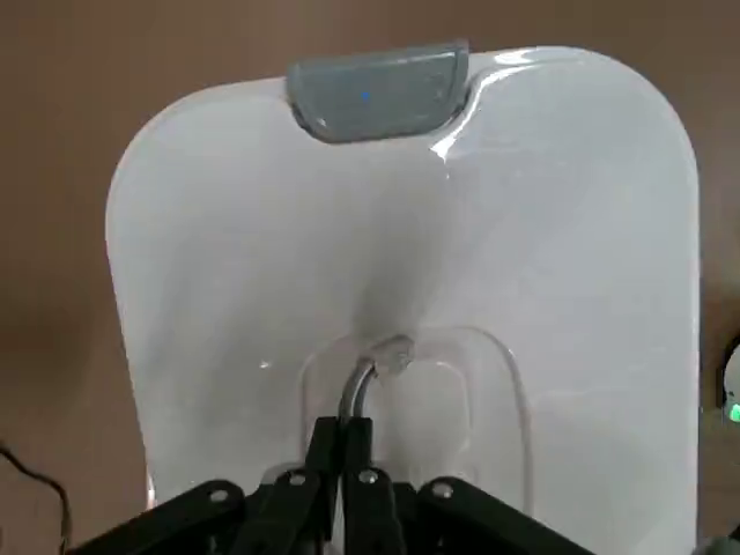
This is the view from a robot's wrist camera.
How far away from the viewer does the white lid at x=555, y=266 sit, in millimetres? Relative to the camera, the white lid at x=555, y=266 sits at a depth of 180 mm.
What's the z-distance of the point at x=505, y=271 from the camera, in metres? Along the camera's viewing axis, the point at x=505, y=271 is 0.179 m out.
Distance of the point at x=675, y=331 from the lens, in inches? The camera sees the point at x=675, y=331 at a depth of 7.2 in.
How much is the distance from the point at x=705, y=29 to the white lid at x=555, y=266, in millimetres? Measured point to point, the point at x=705, y=29 and the white lid at x=555, y=266 are 430 mm apart.
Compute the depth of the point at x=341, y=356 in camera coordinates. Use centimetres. From where the picture was taken, the point at x=341, y=356 is about 17.6 cm away.
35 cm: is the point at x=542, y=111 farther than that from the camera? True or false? False
